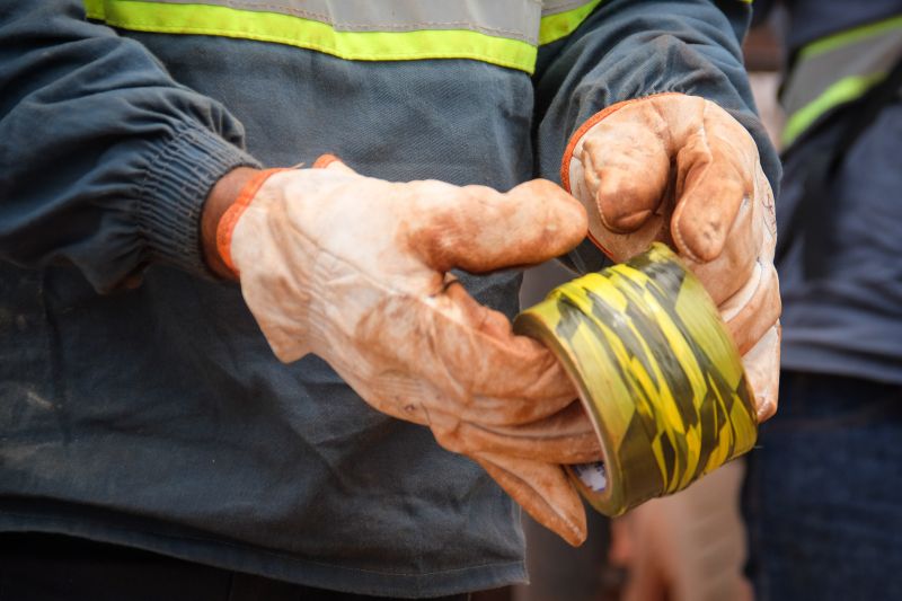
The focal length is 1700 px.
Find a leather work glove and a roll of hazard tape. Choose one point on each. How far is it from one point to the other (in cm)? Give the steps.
Leather work glove: at (419, 314), depth ≈ 77.8 cm
Roll of hazard tape: at (647, 377), depth ≈ 79.5 cm
Difference across the image ≈ 11.0 cm
Depth difference = 79.5 - 77.8 = 1.7 cm
Distance = sqrt(difference across the image^2 + depth difference^2) = sqrt(11.0^2 + 1.7^2) = 11.1 cm
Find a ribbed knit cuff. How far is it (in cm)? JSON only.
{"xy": [184, 194], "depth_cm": 81.6}
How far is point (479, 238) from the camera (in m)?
0.781
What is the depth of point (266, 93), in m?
0.901
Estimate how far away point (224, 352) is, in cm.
90.1
